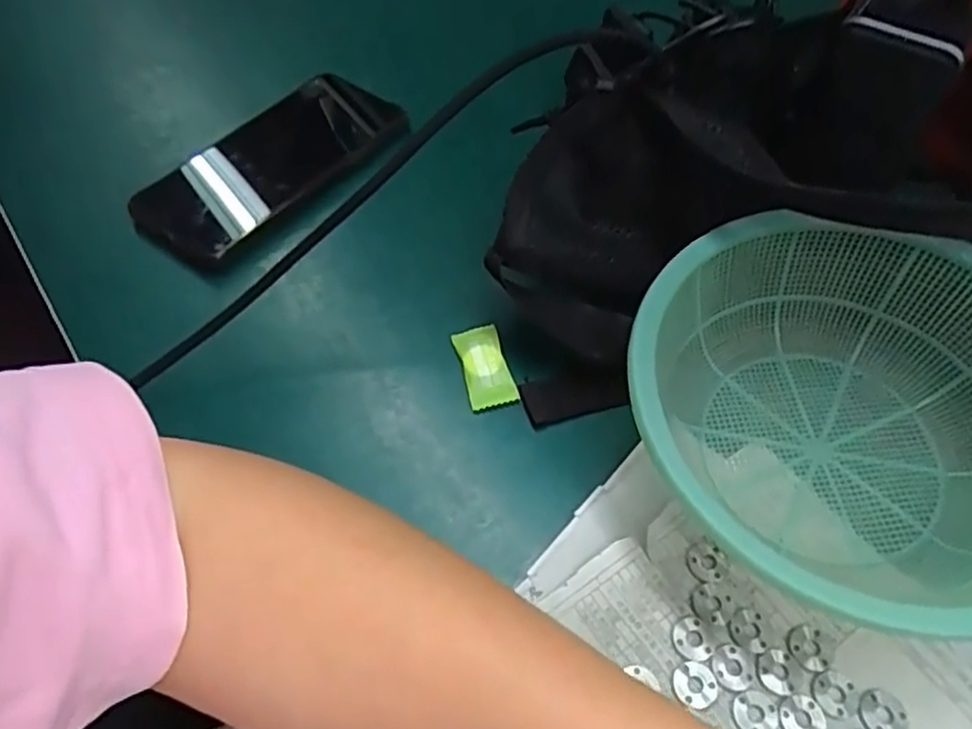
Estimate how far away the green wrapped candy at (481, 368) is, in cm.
36.2
